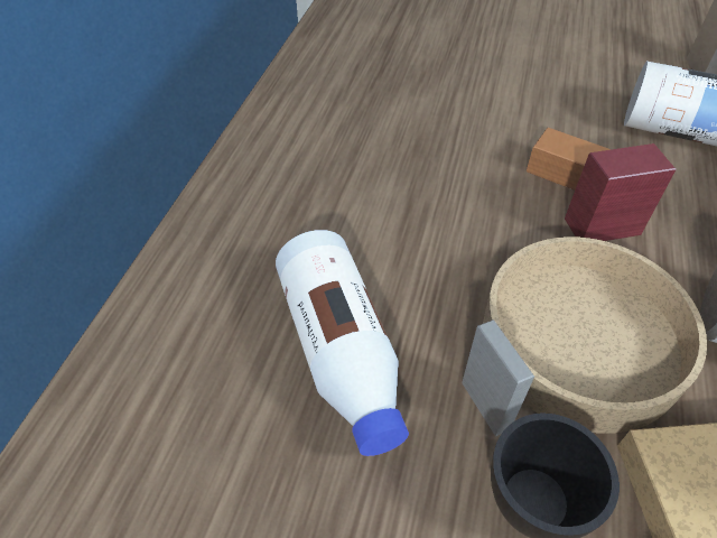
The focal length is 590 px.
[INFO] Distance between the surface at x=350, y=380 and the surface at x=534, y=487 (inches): 5
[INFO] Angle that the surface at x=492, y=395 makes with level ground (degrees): 90
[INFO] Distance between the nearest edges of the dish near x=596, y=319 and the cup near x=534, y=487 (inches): 1
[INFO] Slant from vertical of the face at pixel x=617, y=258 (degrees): 0
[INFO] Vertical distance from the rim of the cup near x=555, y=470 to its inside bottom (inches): 2
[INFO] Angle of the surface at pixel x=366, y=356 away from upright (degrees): 65
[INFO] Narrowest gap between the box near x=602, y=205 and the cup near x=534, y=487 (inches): 7
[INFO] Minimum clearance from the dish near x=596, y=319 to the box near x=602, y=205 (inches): 1
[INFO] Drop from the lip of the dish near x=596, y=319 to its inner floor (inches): 1
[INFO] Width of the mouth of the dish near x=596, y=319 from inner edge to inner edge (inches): 5
